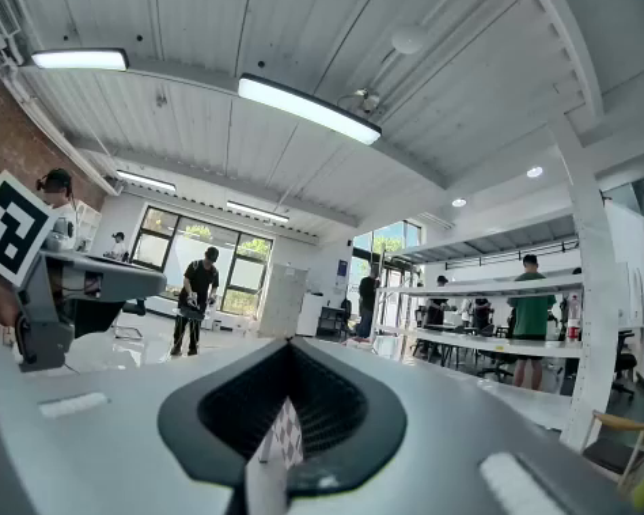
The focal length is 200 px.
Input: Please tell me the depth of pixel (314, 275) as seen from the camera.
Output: about 5405 millimetres
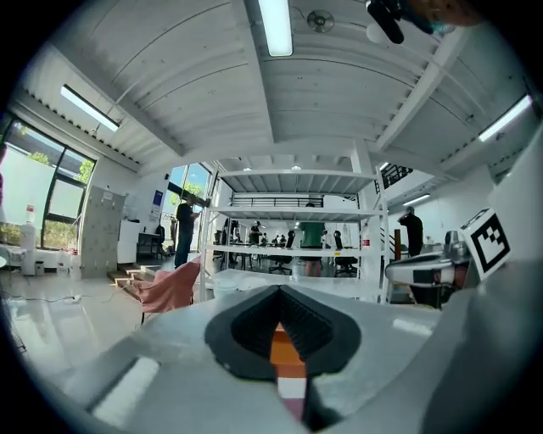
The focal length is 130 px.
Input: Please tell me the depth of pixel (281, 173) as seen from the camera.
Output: about 1265 millimetres
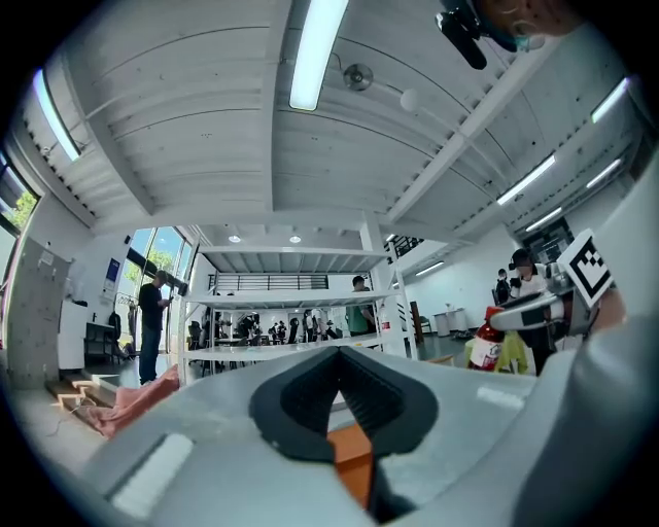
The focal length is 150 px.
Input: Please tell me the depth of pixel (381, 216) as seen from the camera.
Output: about 2399 millimetres
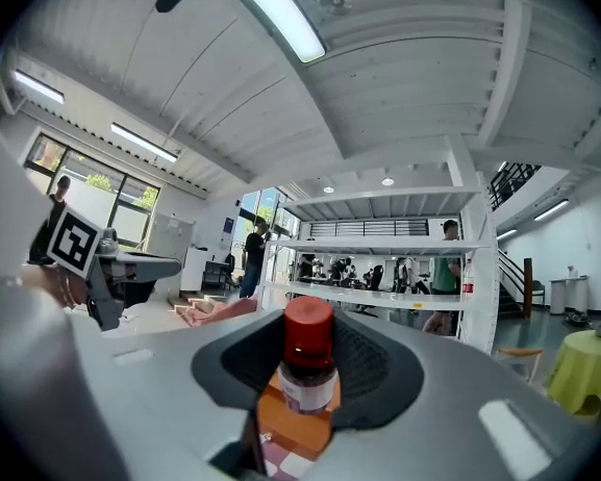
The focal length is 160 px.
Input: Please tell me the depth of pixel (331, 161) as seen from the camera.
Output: about 1996 millimetres
